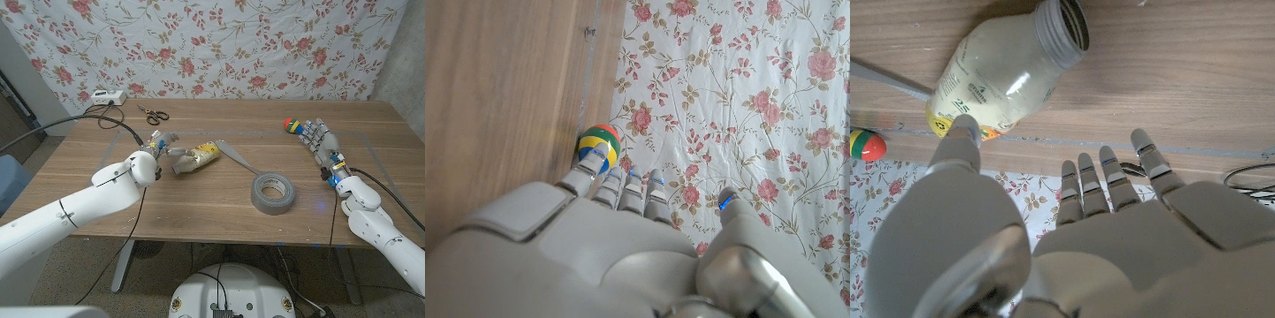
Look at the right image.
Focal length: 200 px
> how far away is the colourful maraca located at (858,144) from the camera in this shot
[centimetres]
37.3
> what is distance of point (861,209) to the camera
[centimetres]
64.2
> How far is point (1239,185) beyond point (956,28) as seen from the camera? [centimetres]
31.7
> Point (878,154) is how far from the camera? [centimetres]
40.0
> Distance from camera to point (1164,126): does it exceed 20 centimeters? Write 1 for yes and 0 for no.
1
> Camera-to-point (875,57) range? [centimetres]
19.3
